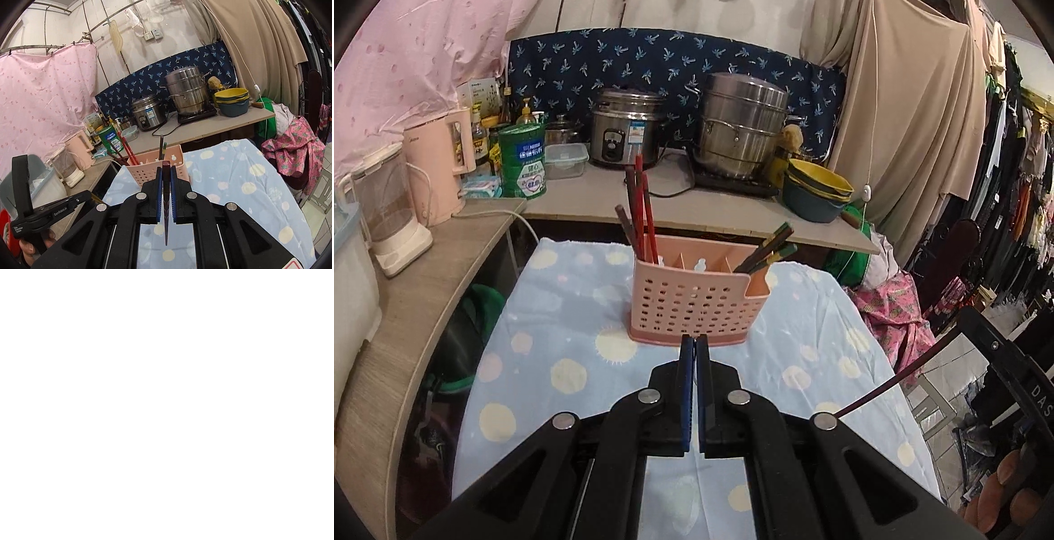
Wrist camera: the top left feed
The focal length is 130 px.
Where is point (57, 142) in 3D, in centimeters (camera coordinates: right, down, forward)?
(-82.5, 2.8, 71.0)

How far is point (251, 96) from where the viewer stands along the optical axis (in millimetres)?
933

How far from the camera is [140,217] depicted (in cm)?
6.1

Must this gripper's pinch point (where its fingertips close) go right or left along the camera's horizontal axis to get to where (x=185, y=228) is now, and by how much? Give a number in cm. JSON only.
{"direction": "right", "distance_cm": 4.9}

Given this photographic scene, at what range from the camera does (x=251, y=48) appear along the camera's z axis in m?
0.701

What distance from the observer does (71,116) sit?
2.948 feet

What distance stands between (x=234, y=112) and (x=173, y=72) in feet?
1.545

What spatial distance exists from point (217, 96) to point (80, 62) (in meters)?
1.329

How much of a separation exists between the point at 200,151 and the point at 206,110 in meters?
0.391

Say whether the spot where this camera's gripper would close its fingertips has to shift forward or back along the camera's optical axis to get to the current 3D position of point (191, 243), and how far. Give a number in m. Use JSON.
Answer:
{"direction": "forward", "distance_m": 0.105}

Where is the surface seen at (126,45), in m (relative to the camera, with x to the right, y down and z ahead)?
(-0.431, -0.999, 1.045)

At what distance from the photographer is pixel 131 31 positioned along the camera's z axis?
38.03 inches

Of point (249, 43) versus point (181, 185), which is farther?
point (249, 43)

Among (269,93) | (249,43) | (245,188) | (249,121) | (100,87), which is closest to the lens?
(245,188)

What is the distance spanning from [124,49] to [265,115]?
1.411 meters

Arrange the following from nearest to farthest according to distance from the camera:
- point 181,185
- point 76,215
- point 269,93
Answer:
point 181,185, point 76,215, point 269,93

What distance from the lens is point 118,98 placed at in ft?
4.037

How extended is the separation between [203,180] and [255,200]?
0.197 meters

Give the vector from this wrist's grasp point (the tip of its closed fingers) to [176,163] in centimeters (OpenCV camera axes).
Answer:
(3.1, 4.6, 30.1)

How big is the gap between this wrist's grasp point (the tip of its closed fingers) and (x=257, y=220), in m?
0.294

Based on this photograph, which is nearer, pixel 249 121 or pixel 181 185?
pixel 181 185

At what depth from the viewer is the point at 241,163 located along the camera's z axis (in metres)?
0.419

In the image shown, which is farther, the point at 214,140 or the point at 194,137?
the point at 214,140

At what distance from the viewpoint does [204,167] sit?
482 mm

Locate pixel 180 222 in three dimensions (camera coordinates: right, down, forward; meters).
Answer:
(0.008, 0.048, 0.062)

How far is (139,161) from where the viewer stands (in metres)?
0.452

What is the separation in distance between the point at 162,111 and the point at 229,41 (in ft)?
2.817
